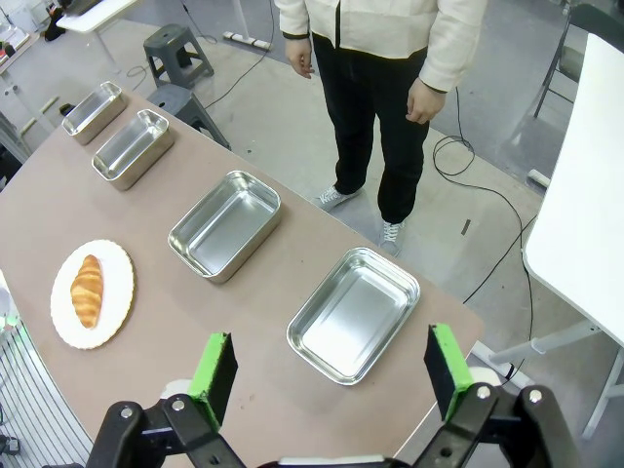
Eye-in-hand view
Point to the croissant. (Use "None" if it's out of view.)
x=86, y=289

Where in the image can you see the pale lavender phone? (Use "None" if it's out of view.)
None

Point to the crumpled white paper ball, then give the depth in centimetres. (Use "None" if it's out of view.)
None

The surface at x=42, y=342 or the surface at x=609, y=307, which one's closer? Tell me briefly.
Looks like the surface at x=609, y=307.

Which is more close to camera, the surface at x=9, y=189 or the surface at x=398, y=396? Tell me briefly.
The surface at x=398, y=396.

